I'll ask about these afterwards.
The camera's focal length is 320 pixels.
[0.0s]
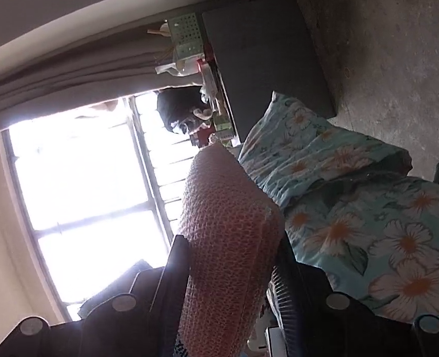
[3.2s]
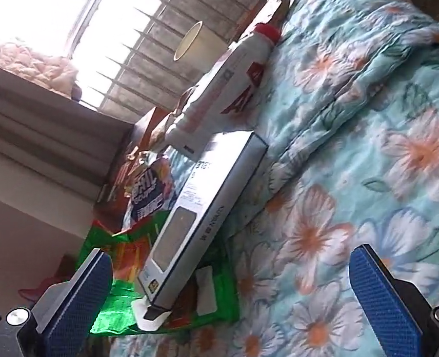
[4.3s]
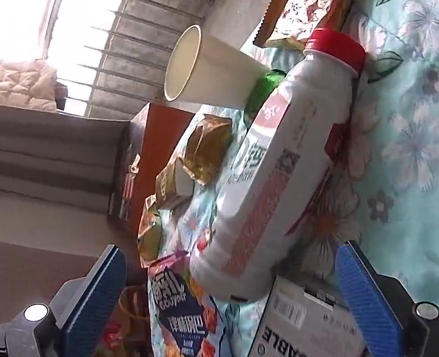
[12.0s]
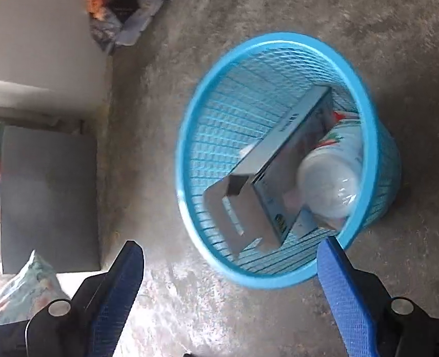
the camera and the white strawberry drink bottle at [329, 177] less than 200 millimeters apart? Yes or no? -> no
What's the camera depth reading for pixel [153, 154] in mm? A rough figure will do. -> 872 millimeters
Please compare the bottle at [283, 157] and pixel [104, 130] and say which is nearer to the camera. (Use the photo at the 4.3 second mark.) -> the bottle at [283, 157]
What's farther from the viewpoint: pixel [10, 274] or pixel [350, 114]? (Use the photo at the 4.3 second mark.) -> pixel [10, 274]
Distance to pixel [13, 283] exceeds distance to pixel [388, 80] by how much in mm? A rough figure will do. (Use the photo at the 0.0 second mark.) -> 1626 millimeters
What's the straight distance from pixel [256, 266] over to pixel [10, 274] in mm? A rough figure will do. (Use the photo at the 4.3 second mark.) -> 1429 millimeters
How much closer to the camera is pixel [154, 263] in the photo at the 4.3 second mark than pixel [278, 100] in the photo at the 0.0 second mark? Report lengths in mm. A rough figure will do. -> 326 millimeters
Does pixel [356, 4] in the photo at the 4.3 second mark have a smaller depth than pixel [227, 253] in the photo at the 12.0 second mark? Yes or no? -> yes
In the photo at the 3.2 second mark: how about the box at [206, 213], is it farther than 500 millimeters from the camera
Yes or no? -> no
